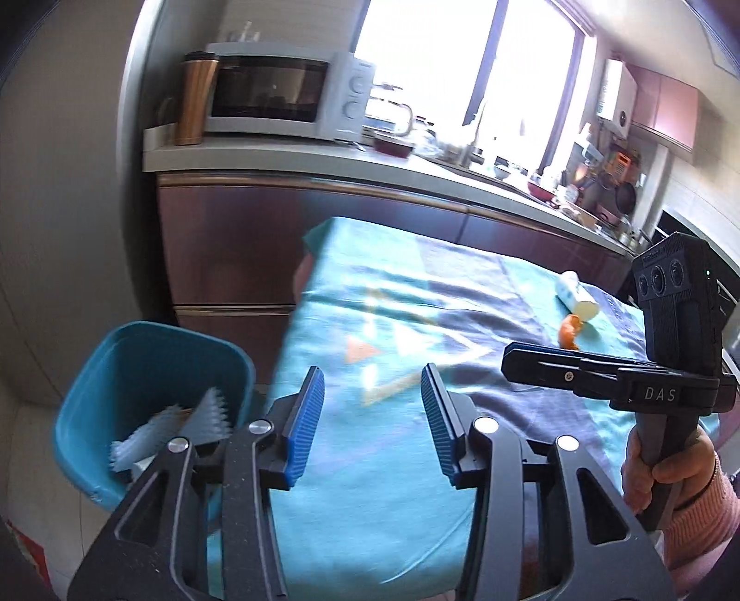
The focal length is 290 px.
**Question:** please estimate depth for point [497, 219]
(A) 123 centimetres (B) 72 centimetres
**Answer:** B

**Question:** please estimate depth for point [183, 440]
(A) 7 centimetres (B) 12 centimetres (C) 22 centimetres
**Answer:** A

**Question:** please estimate depth for point [371, 159]
(A) 96 centimetres (B) 163 centimetres (C) 56 centimetres (D) 33 centimetres
**Answer:** C

**Question:** please estimate depth for point [353, 508]
(A) 6 centimetres (B) 12 centimetres (C) 3 centimetres (D) 2 centimetres
**Answer:** B

**Question:** please estimate depth for point [508, 237]
(A) 78 centimetres (B) 46 centimetres (C) 27 centimetres
**Answer:** A

**Question:** please estimate depth for point [431, 58]
(A) 202 centimetres (B) 93 centimetres (C) 137 centimetres (D) 297 centimetres
**Answer:** B

**Question:** How far back from the lens is point [449, 268]?
(A) 16 centimetres (B) 10 centimetres (C) 25 centimetres (D) 39 centimetres
**Answer:** D

**Question:** What distance is there between point [353, 508] and point [371, 159]?
(A) 10 centimetres (B) 18 centimetres (C) 33 centimetres (D) 60 centimetres
**Answer:** D

